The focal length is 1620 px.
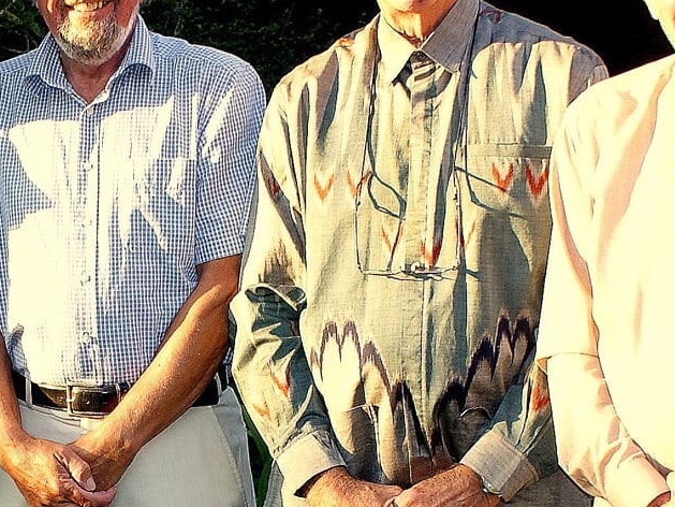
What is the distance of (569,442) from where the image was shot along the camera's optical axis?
2.78 m

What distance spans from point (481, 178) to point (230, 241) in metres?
0.54

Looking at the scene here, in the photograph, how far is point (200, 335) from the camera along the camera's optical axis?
311 centimetres

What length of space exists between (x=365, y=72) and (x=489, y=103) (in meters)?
0.25

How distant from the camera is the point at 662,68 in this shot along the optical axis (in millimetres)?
2895

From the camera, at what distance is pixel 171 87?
323 cm

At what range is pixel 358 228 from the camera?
2.97m

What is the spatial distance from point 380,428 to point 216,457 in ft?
1.40

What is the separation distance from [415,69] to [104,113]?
0.64m

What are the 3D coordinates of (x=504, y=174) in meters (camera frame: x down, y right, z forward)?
(-0.14, 0.30, 2.97)

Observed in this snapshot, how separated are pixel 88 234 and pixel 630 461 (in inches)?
44.2

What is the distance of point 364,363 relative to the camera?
116 inches

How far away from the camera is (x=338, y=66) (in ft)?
10.2

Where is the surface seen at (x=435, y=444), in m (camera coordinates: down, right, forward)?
(0.34, 0.17, 2.93)

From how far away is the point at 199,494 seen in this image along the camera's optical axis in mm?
3168

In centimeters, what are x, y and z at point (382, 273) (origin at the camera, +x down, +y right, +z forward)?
(4, 8, 295)

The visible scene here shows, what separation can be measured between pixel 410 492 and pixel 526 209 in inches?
21.5

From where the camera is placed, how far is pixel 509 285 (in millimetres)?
2954
